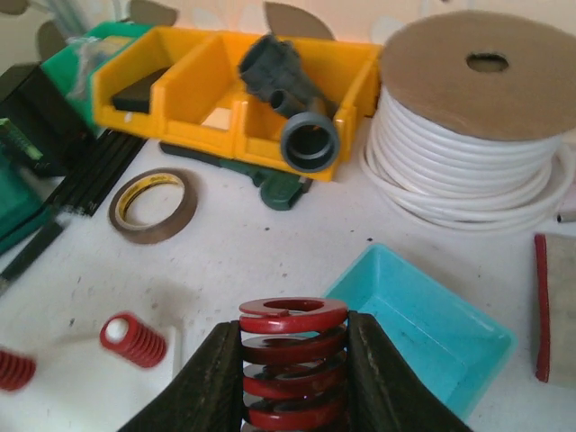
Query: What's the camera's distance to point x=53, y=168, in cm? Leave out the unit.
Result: 45.8
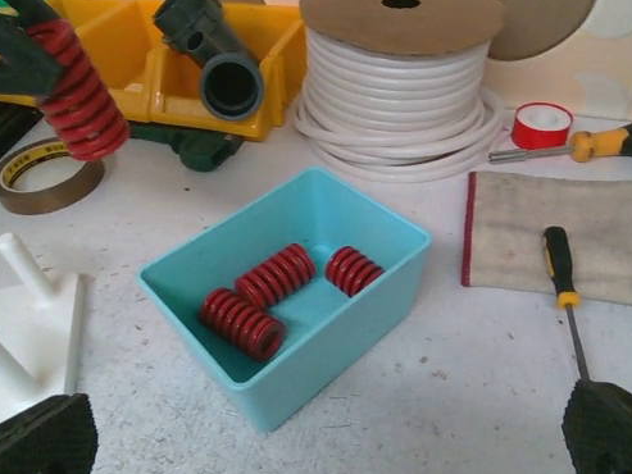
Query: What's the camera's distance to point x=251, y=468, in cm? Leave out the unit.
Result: 27.4
